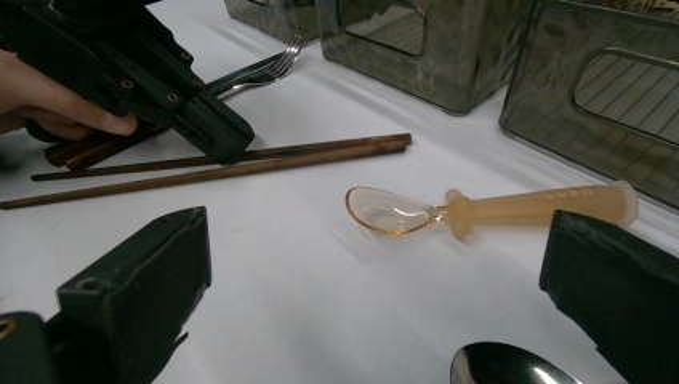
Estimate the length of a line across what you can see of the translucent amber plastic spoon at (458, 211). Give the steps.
True span ≈ 12.9 cm
Edges: (350, 214), (636, 207)
Span in the image = √((636 - 350)² + (214 - 207)²) = 286 px
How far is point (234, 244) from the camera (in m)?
0.177
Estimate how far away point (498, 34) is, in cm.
20.3
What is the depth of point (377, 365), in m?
0.129
